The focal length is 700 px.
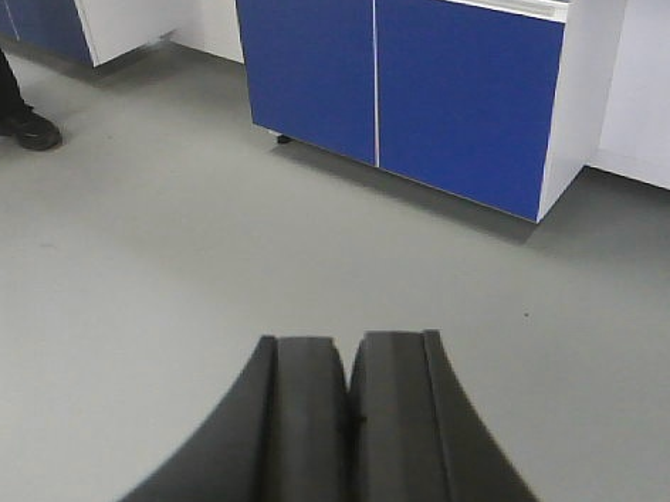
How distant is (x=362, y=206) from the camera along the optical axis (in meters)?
1.654

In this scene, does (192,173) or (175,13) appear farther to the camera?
(175,13)

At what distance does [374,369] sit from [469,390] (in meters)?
1.187

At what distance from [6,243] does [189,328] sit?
547 millimetres

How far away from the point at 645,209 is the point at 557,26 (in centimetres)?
60.2

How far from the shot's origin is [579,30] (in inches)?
48.16

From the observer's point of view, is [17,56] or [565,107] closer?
[565,107]

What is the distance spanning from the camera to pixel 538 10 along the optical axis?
1168 mm

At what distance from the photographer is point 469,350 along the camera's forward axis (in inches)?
50.84

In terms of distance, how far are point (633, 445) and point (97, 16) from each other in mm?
1795

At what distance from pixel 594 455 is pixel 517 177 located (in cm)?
54.7

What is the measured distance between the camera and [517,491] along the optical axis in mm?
80

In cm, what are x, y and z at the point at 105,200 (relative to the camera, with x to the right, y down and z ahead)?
(-55.9, -12.4, 172.2)

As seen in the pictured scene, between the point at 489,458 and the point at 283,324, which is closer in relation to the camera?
the point at 489,458

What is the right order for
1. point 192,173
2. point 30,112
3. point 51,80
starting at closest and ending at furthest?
point 192,173 → point 30,112 → point 51,80

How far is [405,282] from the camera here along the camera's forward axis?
1.442 m

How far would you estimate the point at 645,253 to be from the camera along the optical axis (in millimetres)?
1471

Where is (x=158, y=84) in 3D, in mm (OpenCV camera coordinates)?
(-561, -530, 2212)

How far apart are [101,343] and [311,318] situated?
1.306 ft

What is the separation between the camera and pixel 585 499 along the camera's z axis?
1057mm

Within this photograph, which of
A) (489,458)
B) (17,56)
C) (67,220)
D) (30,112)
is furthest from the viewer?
(17,56)

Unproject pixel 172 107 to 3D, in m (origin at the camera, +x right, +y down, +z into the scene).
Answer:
(-0.487, -0.432, 2.093)

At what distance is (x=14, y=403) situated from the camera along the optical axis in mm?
1250
